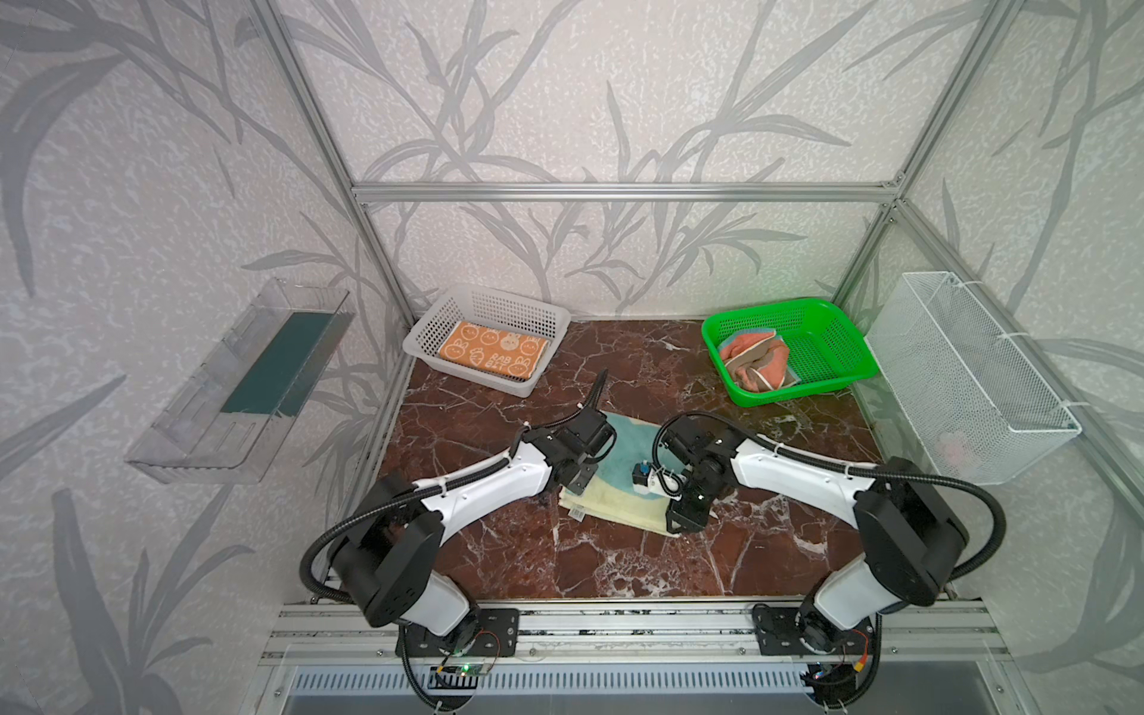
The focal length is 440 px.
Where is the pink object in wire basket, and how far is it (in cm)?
(950, 445), 75.5 cm
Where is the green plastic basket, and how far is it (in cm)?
(827, 351), 115.9 cm
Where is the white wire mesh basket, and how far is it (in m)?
(936, 339), 0.717 m
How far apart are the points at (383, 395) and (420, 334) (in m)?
0.198
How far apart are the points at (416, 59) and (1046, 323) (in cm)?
113.5
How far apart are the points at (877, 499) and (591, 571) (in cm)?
54.1
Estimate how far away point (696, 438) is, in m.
0.718
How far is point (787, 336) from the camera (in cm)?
119.2
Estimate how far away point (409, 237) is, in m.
1.075
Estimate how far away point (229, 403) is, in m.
0.664
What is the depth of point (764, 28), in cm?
76.0
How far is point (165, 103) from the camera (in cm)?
57.4
